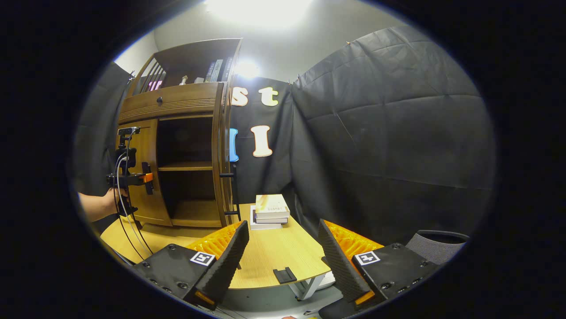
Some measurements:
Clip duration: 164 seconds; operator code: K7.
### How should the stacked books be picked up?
Grip the stack firmly from both sides and keep it level so nothing slides off.

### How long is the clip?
The clip is 164 seconds long.

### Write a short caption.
A gripper's view of a wooden cabinet and a table in front of black drapes.

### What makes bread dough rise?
Yeast

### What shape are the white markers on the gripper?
Square

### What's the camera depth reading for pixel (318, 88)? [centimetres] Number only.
88.7

